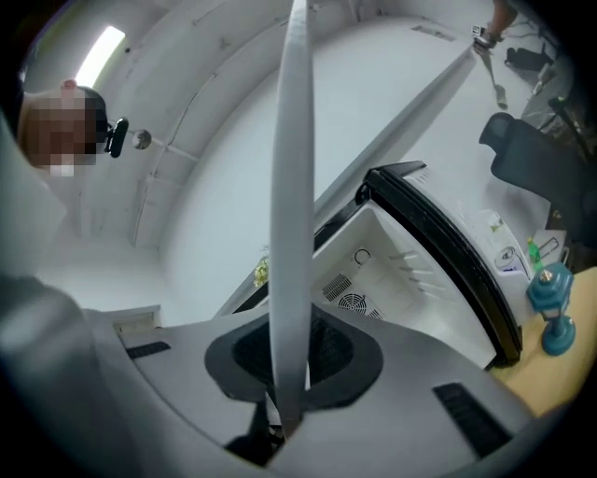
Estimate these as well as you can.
The white bar @ column 291, row 188 lies at a distance from the spot at pixel column 175, row 230 of about 208 centimeters.
The camera sees the white bar @ column 291, row 188 at a depth of 6 centimeters.
Looking through the camera, the spot at pixel column 186, row 322 is about 126 centimeters away.
Measured point to point, the spot at pixel column 285, row 266 and the spot at pixel column 212, row 226 are 129 centimeters apart.
Measured in 3D, the distance from the spot at pixel column 206, row 196 to the spot at pixel column 357, row 145 is 134 centimeters.
Of the two, the spot at pixel column 285, row 266 and the spot at pixel column 239, row 123, the farther is the spot at pixel column 239, row 123.
Comparing the spot at pixel column 212, row 226 and the spot at pixel column 357, row 145, the more distant object is the spot at pixel column 212, row 226.
